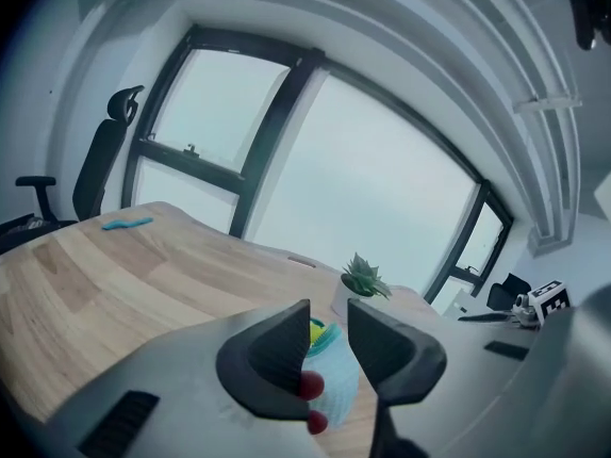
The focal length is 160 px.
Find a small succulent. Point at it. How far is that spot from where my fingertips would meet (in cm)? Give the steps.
Where the fingertips would meet: at (338, 297), depth ≈ 11.0 cm
Small succulent: at (361, 277), depth ≈ 41.4 cm
Ahead = object depth - fingertip depth = 41.4 - 11.0 = 30.4 cm
Right of the fingertips ≈ 8.2 cm
Down from the fingertips ≈ 9.0 cm
Distance = √(ahead² + right² + down²) = √(30.4² + 8.2² + 9.0²) = 32.7 cm
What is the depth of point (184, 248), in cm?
37.1
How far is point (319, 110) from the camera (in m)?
0.83
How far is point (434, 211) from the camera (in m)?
1.13
